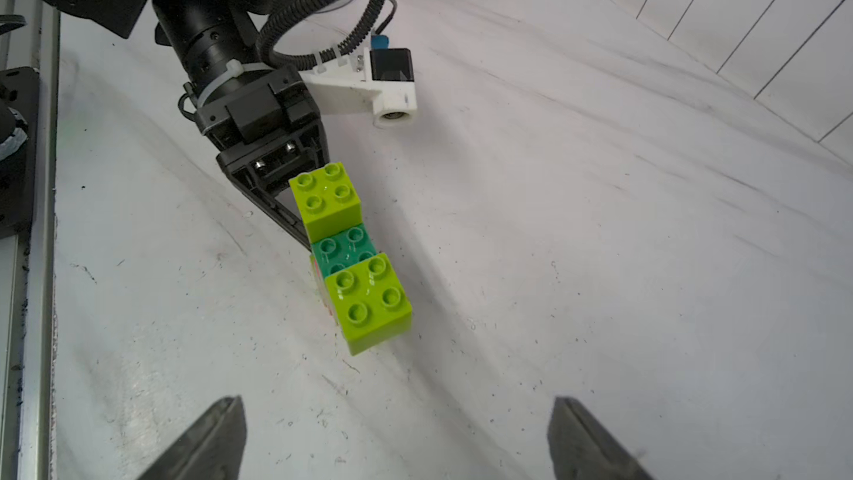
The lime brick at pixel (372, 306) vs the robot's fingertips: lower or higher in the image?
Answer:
Higher
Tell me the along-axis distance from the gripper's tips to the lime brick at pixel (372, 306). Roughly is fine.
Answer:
0.07 m
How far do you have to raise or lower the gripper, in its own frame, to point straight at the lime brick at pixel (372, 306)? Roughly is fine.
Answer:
Down 0.03 m
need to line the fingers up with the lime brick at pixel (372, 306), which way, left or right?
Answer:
Left
